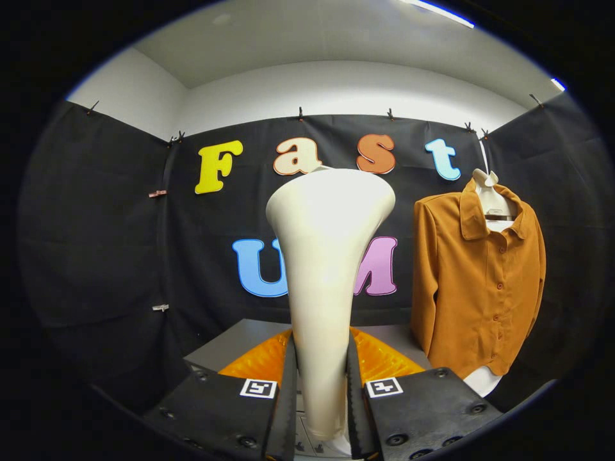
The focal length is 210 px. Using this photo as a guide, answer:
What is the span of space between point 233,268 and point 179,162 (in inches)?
31.39

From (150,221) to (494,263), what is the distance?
146.0cm

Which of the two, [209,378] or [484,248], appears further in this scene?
[484,248]

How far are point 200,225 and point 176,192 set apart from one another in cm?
29.2

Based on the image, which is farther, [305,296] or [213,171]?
[213,171]

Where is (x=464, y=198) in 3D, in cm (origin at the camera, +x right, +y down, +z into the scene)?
(36.4, -9.3, 38.7)

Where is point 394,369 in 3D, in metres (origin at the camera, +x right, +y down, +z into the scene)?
(0.041, 0.078, 0.074)

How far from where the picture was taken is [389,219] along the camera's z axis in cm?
94.0

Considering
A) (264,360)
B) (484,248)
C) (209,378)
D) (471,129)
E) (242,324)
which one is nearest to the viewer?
(209,378)

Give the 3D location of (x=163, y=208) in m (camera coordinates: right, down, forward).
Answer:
(-0.834, -0.154, 0.994)

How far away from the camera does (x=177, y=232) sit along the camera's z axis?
3.325 ft

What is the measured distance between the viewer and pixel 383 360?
84mm

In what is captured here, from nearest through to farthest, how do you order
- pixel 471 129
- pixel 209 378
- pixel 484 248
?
pixel 209 378 → pixel 484 248 → pixel 471 129

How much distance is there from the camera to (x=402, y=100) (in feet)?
3.33

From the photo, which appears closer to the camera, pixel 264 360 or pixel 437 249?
pixel 264 360

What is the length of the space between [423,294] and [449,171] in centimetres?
94.1

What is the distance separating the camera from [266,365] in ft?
0.28

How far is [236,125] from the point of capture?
3.392ft

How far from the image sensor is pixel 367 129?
3.273ft

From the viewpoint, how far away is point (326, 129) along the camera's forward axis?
3.339 feet

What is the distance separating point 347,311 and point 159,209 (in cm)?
126.2

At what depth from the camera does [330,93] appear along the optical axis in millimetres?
1051

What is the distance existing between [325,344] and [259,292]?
95.9 centimetres
